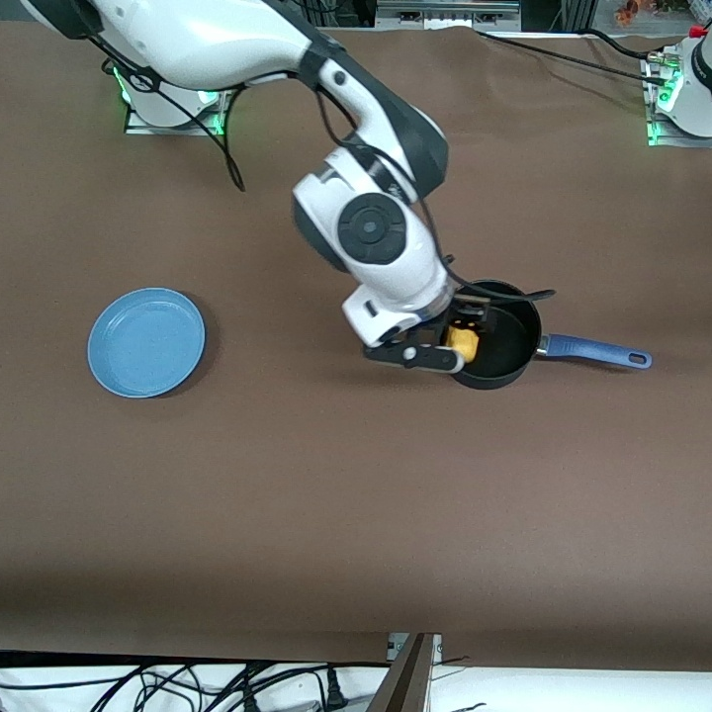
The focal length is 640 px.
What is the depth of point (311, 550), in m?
1.007
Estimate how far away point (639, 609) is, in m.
0.979
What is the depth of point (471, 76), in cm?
127.4
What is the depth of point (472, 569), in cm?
99.9
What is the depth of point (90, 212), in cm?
120.0
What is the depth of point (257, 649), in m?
0.958
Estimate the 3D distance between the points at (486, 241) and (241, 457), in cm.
57.0
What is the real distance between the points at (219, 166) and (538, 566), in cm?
92.4
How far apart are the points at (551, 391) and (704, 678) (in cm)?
48.3
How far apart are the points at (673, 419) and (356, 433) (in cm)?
52.8
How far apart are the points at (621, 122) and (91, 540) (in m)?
1.199
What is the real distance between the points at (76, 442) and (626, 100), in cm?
118.9
